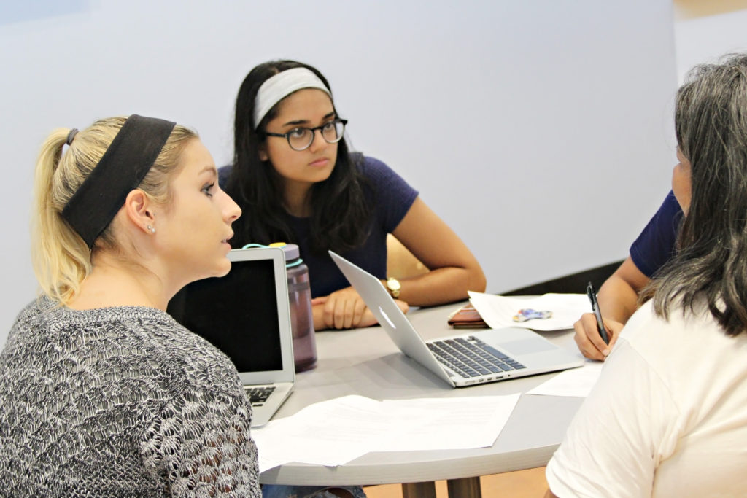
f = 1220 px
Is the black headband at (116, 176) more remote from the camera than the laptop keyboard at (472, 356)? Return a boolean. false
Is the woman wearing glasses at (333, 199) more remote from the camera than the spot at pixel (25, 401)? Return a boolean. true
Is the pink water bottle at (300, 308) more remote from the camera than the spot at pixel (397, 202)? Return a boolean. false
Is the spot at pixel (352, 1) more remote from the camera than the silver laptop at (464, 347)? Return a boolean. true
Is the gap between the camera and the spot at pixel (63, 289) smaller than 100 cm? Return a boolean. false
